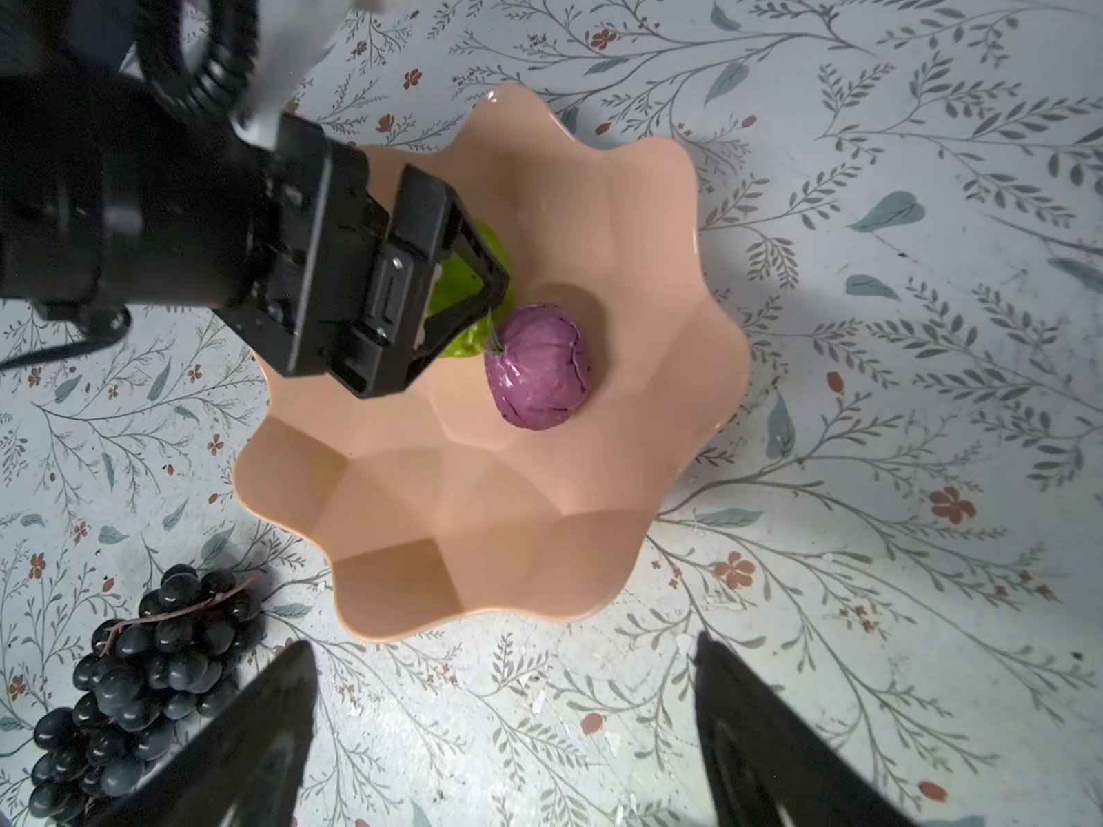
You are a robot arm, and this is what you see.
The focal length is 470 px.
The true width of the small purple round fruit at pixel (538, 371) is 4.6cm.
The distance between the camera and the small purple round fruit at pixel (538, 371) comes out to 20.8cm.
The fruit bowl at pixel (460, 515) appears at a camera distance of 24.1cm.
